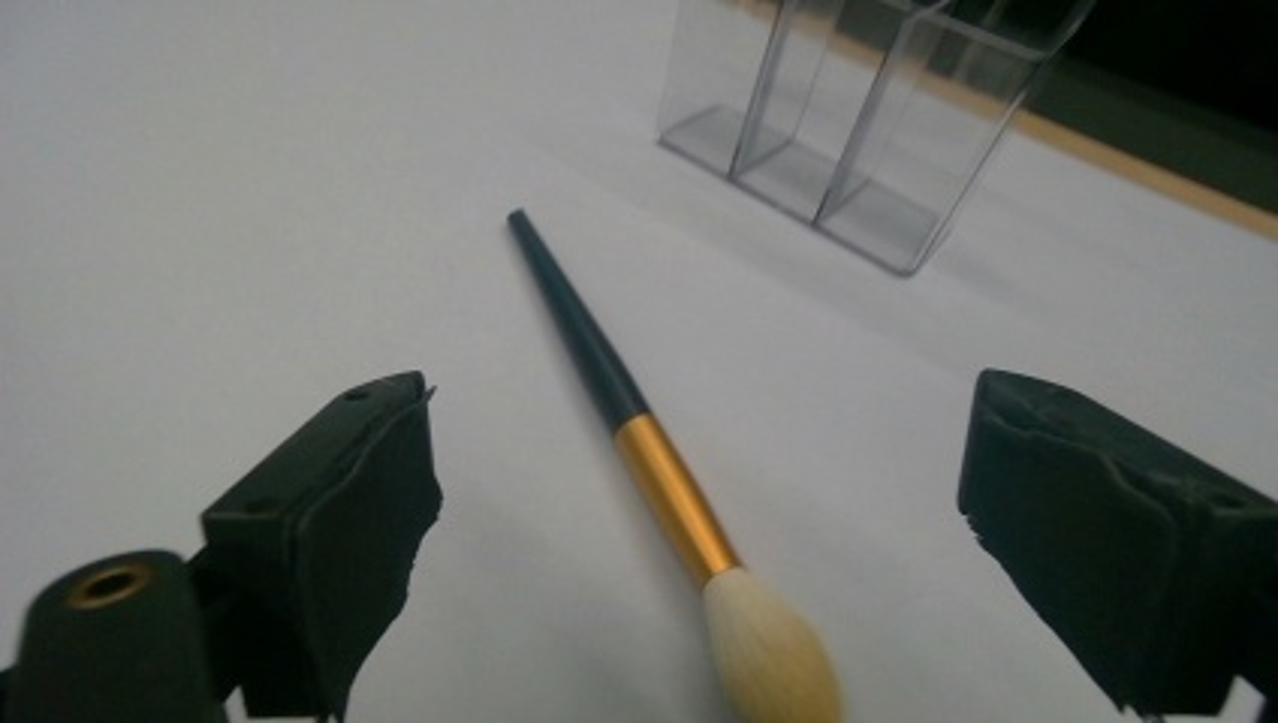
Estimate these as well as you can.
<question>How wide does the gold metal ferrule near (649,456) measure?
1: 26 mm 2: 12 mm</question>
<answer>2</answer>
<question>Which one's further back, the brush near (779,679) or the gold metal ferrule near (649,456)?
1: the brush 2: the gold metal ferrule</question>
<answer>2</answer>
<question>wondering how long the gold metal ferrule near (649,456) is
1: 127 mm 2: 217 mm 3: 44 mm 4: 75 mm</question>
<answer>3</answer>
